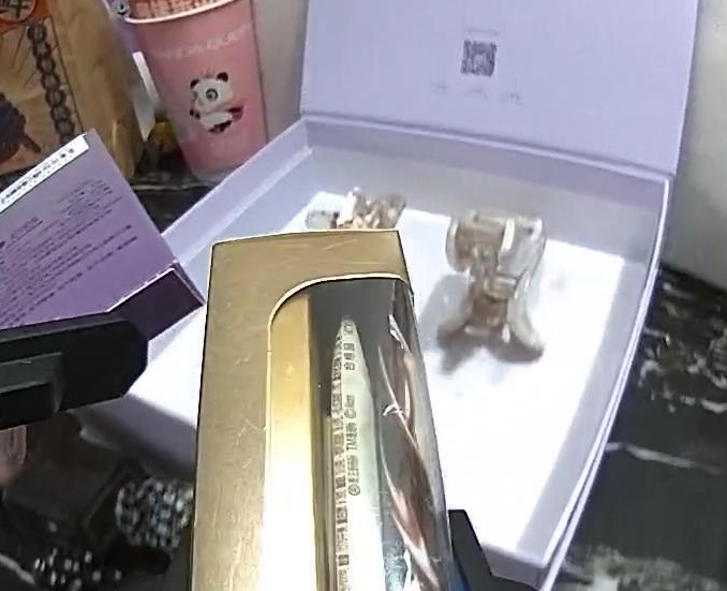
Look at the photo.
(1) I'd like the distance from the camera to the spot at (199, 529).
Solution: 3.5 inches.
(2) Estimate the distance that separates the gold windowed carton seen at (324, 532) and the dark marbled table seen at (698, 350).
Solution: 10.7 inches.
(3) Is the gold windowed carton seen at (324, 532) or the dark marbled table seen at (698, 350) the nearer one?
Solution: The gold windowed carton.
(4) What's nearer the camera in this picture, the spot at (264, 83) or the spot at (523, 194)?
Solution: The spot at (523, 194).
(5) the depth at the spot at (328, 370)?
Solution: 4.2 inches.
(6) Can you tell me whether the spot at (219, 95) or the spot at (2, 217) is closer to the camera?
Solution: The spot at (2, 217).
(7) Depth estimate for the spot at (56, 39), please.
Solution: 15.1 inches.
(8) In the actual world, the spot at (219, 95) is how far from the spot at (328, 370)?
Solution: 14.3 inches.
